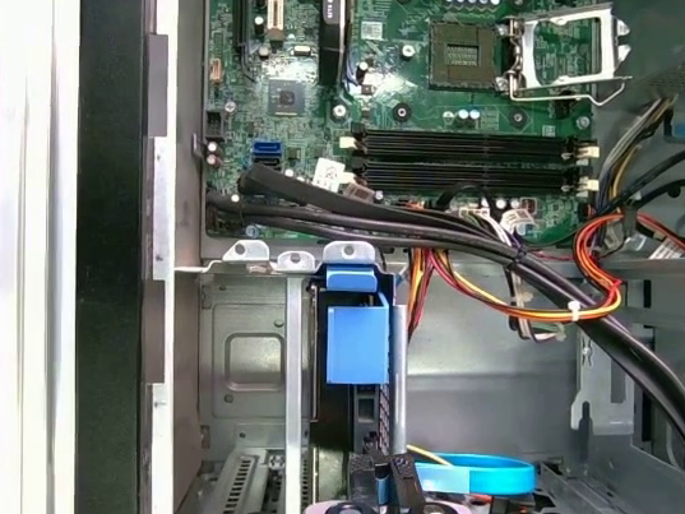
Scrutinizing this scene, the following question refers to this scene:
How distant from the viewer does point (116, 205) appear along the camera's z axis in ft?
0.491

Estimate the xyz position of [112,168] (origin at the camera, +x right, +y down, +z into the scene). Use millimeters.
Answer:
(-68, -26, 150)

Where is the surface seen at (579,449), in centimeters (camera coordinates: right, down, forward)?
(16.1, 13.0, 33.1)

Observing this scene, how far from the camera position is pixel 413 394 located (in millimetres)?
328

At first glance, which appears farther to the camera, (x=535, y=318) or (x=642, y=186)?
(x=642, y=186)

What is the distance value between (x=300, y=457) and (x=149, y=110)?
12.3 cm

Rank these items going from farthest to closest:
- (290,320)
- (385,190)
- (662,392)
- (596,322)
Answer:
(385,190) > (596,322) > (662,392) > (290,320)

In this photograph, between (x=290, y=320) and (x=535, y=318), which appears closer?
(x=290, y=320)

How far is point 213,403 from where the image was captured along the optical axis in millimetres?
314

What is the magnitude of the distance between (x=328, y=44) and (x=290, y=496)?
20.4 cm

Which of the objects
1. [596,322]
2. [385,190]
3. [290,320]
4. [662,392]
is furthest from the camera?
[385,190]

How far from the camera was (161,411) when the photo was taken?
0.510 ft

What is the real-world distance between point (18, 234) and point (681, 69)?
399mm

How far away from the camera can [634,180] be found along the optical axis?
12.27 inches

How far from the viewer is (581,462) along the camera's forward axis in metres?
0.328

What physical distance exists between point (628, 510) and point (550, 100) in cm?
24.8

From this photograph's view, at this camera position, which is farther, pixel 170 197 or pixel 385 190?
pixel 385 190

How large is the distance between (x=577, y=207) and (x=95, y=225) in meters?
0.284

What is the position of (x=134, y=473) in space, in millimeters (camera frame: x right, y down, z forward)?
(-62, 64, 148)

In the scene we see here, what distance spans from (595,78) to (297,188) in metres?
0.201

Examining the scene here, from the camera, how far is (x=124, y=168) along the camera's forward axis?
0.150 m

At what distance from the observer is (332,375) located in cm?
16.8

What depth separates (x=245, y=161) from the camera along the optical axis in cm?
30.8
